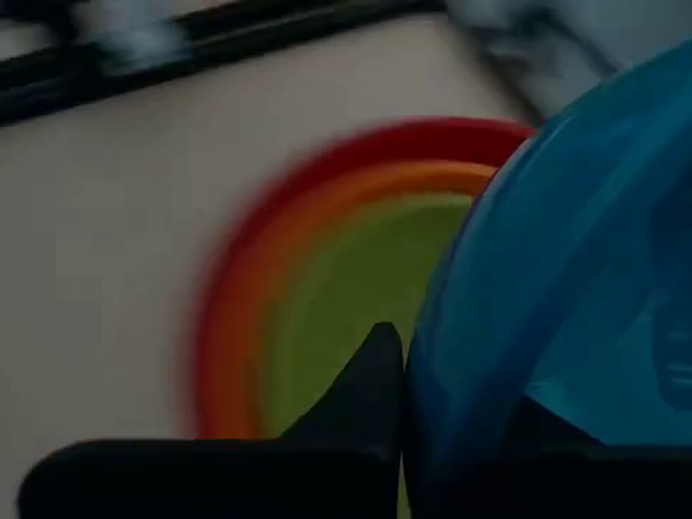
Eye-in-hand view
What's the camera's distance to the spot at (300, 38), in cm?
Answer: 50.0 centimetres
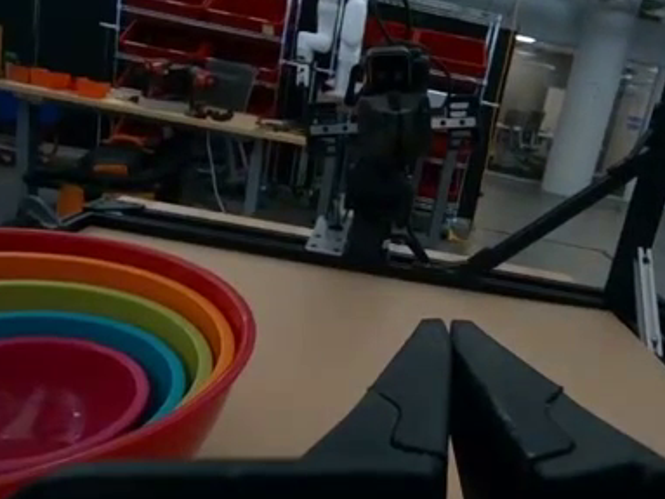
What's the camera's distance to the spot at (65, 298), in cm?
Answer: 39.5 centimetres
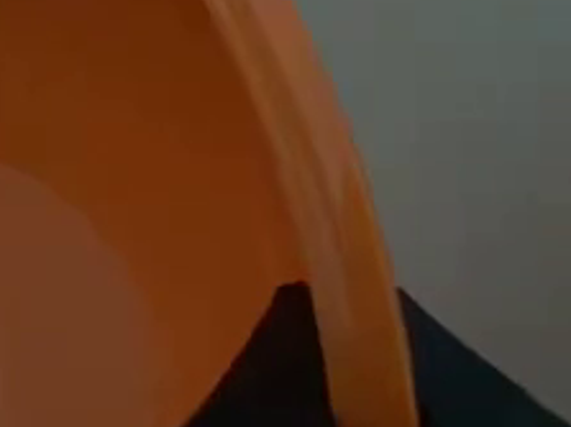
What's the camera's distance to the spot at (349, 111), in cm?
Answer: 31.0 centimetres
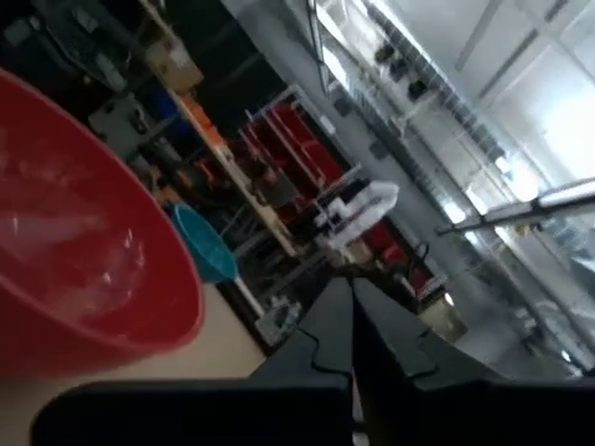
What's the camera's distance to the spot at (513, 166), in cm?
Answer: 376.2 centimetres
